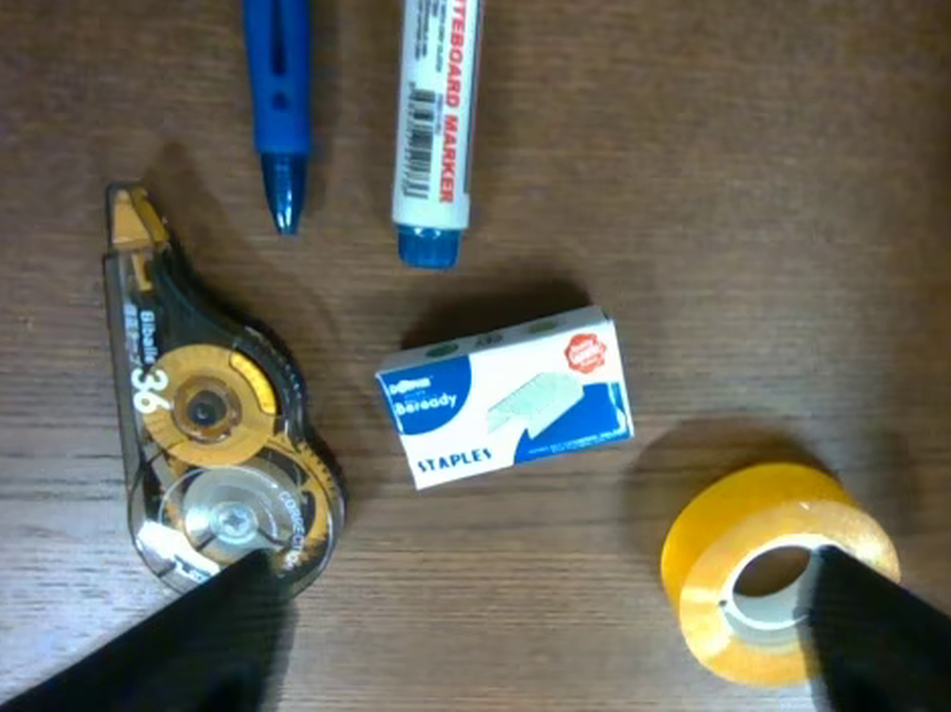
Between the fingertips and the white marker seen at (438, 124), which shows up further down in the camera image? The fingertips
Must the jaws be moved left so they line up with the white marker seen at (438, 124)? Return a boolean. True
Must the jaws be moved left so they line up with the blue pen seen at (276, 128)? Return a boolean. True
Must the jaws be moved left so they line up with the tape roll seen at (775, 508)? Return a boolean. False
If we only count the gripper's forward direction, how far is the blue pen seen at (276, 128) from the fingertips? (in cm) 7 centimeters
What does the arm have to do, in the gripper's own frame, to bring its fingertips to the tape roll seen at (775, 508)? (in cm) Right: 5 centimeters / down: 3 centimeters / forward: 5 centimeters
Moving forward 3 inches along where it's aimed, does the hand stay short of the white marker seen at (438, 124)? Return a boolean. False
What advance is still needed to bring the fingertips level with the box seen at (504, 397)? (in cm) 5 centimeters
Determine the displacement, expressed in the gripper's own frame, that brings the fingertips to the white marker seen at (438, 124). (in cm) Left: 2 centimeters / up: 6 centimeters / forward: 6 centimeters
